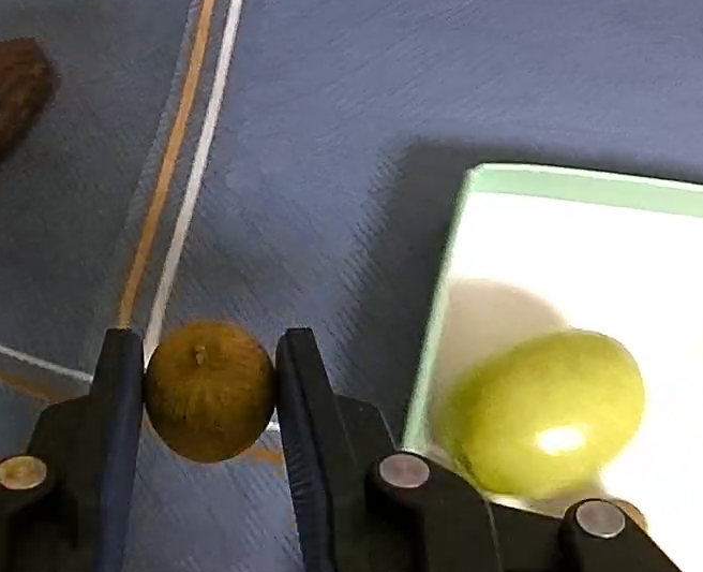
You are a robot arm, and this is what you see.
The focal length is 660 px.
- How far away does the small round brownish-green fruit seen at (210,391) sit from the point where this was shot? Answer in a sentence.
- The small round brownish-green fruit seen at (210,391) appears at a camera distance of 11.3 centimeters.
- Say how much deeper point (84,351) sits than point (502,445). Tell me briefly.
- The range offset of point (84,351) beyond point (502,445) is 3.8 centimeters.
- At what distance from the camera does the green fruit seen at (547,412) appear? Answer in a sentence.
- The green fruit seen at (547,412) has a depth from the camera of 13.9 centimeters.
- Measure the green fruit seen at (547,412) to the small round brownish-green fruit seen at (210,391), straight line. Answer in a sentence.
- The distance separating the green fruit seen at (547,412) and the small round brownish-green fruit seen at (210,391) is roughly 7.3 centimeters.
